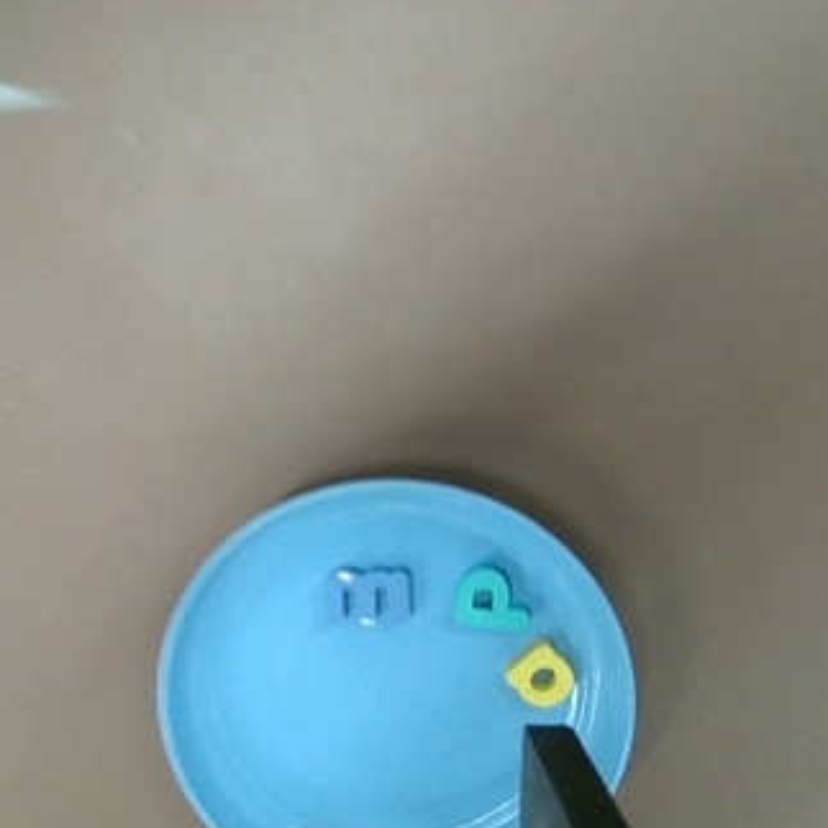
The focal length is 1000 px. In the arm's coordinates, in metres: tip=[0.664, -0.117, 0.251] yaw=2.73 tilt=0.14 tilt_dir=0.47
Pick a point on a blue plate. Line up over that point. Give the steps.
Blue plate: at (357, 670)
Where the gripper would land: (325, 400)
Offset right in the image: about 0.013 m
Offset up in the image: about -0.118 m
Image right, in the arm's axes = (cos(yaw), sin(yaw)) = (cos(2.73), sin(2.73)) = (-0.916, 0.400)
Image up, in the arm's axes = (-sin(yaw), cos(yaw)) = (-0.400, -0.916)
Move = offset right * image right + offset up * image up = 0.013 * (-0.916, 0.400) + (-0.118) * (-0.400, -0.916) = (0.035, 0.113) m
New position = tip + move = (0.664, -0.117) + (0.035, 0.113) = (0.699, -0.004) m
Distance to move = sqrt(0.035^2 + 0.113^2) = 0.118 m
Lined up before moving (within 0.02 m)? 0.118 >= 0.02, so no
